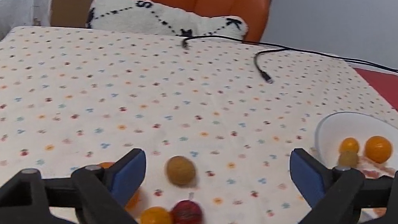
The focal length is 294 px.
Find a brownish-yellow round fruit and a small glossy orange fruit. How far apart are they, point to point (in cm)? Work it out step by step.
Brownish-yellow round fruit: at (180, 169), depth: about 24.0 cm
Small glossy orange fruit: at (155, 221), depth: about 18.9 cm
Gap in the image plane: about 2.8 cm
Depth gap = 24.0 - 18.9 = 5.1 cm
Distance = sqrt(gap in the image plane^2 + depth gap^2) = sqrt(2.8^2 + 5.1^2) = 5.8 cm
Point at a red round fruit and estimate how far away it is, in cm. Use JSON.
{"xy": [188, 213], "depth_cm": 20.5}
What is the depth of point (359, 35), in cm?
119.8
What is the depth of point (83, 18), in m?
1.475
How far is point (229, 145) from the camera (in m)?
0.311
